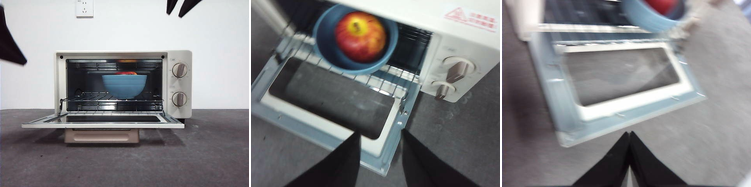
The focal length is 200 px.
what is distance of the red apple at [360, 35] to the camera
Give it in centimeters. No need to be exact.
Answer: 27 centimetres
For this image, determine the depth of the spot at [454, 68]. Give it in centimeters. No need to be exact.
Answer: 23 centimetres
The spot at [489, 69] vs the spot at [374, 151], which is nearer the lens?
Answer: the spot at [489, 69]
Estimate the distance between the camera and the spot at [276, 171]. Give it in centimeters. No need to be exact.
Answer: 36 centimetres
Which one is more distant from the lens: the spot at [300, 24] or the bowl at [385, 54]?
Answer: the spot at [300, 24]
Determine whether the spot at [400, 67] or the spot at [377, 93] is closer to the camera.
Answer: the spot at [400, 67]
